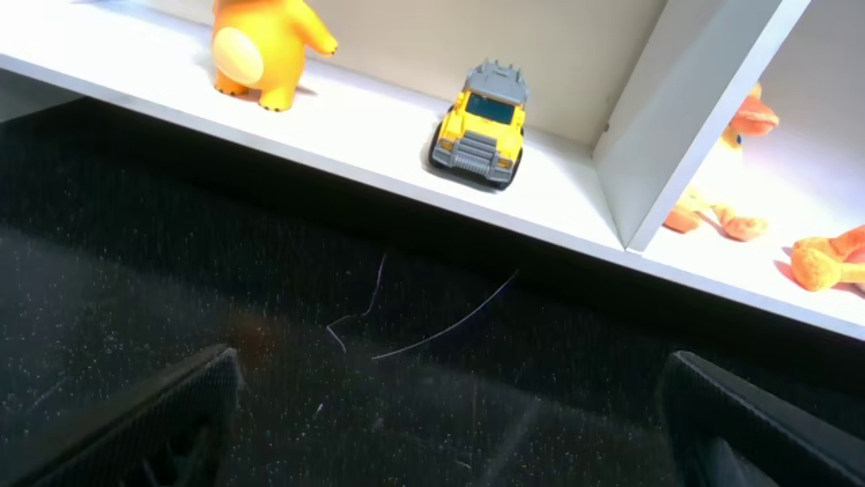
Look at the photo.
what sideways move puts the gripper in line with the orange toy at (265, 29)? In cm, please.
Estimate: 12.7cm left.
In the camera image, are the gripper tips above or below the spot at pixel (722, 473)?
The gripper tips appear above the spot at pixel (722, 473) in the camera image.
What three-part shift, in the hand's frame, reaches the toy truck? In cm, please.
Looks like 2.1cm right, 0.2cm up and 22.3cm forward.
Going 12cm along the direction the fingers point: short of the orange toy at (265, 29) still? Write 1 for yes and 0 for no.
1
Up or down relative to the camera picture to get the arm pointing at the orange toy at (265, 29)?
That's a move up.
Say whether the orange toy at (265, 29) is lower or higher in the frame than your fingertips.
In the frame, the orange toy at (265, 29) appears higher than the fingertips.
